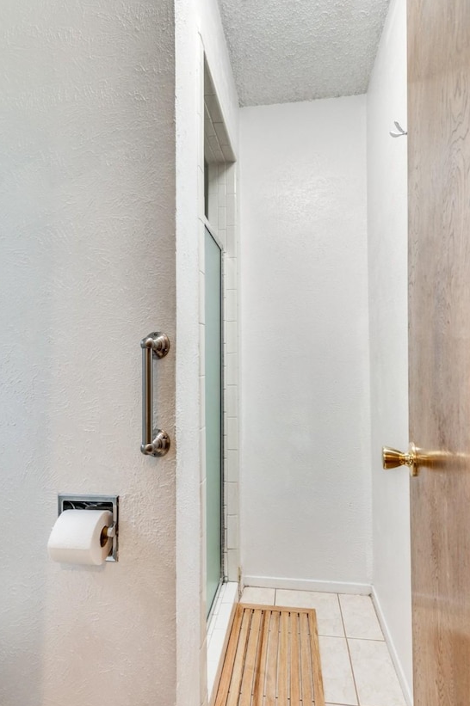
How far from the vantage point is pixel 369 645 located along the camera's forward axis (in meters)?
1.67

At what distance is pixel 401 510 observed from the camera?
1.48 metres

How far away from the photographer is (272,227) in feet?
7.16

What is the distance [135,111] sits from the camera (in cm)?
99

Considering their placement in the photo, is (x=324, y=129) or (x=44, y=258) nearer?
(x=44, y=258)

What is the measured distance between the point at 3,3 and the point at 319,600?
2538mm

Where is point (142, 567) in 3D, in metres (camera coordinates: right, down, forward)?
(-0.22, 0.50, 0.97)

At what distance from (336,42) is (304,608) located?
2592 millimetres

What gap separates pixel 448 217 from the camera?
23.4 inches

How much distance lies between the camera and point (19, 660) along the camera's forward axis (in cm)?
104

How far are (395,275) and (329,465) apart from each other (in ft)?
3.47

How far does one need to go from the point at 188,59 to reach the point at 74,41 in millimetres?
286

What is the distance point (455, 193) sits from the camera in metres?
0.56

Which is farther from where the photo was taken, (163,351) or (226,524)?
(226,524)

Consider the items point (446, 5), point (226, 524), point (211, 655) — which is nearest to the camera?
point (446, 5)

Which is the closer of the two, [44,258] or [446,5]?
[446,5]

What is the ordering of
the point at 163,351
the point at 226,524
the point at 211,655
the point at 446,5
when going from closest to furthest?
1. the point at 446,5
2. the point at 163,351
3. the point at 211,655
4. the point at 226,524

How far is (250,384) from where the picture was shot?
7.21 ft

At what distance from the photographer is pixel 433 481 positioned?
674 millimetres

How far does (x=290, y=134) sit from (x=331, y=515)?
203cm

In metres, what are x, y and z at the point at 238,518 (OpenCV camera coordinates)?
(0.02, 0.84, 2.07)

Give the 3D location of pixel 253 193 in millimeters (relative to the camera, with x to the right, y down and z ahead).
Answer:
(102, -861, 2200)

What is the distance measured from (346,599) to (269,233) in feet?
6.28
